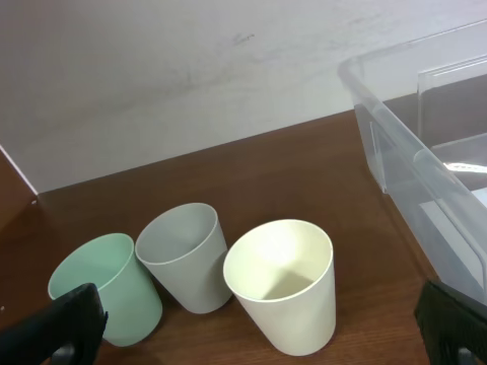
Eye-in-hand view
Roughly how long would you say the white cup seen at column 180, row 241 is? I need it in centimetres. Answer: 10.1 cm
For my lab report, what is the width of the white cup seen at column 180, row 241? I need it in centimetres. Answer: 6.7 cm
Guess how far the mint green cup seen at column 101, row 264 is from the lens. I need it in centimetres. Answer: 32.5 cm
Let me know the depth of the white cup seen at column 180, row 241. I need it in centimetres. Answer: 33.1 cm
